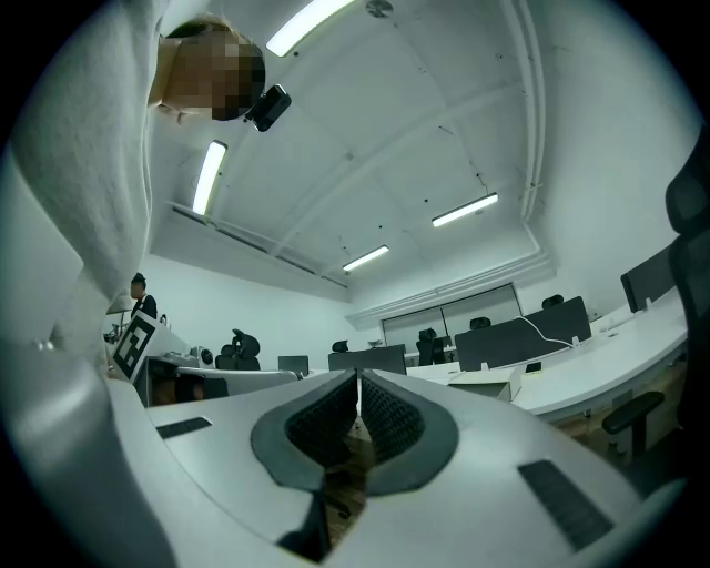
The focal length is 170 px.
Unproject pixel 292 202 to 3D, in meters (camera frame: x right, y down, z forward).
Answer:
(-1.185, -1.541, 2.723)

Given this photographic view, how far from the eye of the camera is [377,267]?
484.7cm

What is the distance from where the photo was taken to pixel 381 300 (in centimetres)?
459.1

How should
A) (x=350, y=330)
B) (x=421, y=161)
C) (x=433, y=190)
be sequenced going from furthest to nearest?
(x=350, y=330) > (x=433, y=190) > (x=421, y=161)

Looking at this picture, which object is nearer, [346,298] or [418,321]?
[418,321]

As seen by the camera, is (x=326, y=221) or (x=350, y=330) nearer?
(x=326, y=221)

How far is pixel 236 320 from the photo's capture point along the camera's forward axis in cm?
277.1

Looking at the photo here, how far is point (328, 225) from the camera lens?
334.3 cm

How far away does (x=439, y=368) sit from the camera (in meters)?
1.247

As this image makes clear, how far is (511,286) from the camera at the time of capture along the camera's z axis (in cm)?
292.7

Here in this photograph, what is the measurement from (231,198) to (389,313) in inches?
175.46

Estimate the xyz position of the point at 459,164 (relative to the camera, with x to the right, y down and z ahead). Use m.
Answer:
(1.647, -1.991, 2.103)

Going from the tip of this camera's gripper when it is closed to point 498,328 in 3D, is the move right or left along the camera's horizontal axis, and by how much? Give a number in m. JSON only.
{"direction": "right", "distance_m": 0.790}

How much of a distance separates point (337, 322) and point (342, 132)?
4.293 m

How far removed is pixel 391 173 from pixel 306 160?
1.311 m

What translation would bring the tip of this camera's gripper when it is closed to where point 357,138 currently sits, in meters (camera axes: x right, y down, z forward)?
(0.005, -2.092, 1.729)

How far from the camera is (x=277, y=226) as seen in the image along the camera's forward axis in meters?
3.199

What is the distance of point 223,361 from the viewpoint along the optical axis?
1.846 meters

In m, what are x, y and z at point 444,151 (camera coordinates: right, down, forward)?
(1.288, -2.036, 1.928)

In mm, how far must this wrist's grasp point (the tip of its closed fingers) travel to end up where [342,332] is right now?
4795

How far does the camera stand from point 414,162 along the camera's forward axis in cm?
214.6

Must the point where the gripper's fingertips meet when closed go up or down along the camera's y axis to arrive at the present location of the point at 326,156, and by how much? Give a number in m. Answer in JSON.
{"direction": "up", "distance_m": 1.957}

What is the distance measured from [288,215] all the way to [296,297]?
6.428 feet

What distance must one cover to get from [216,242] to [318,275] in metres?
2.722

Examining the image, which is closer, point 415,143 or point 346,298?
point 415,143

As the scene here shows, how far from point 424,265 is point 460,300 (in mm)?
1232

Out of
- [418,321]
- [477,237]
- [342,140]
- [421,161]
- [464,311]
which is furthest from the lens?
[418,321]
